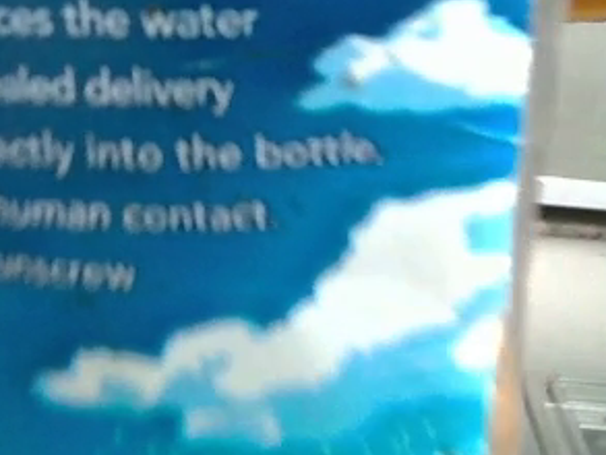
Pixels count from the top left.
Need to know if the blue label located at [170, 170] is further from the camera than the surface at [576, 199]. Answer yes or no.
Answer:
No.
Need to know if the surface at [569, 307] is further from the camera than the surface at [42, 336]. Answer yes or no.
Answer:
Yes.
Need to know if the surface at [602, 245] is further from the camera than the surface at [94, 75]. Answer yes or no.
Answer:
Yes.
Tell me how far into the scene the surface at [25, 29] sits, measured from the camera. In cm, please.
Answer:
The range from the camera to the surface at [25, 29] is 4.4 cm.
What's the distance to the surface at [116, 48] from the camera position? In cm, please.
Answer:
Along the camera's viewing axis, the surface at [116, 48] is 4.4 cm out.
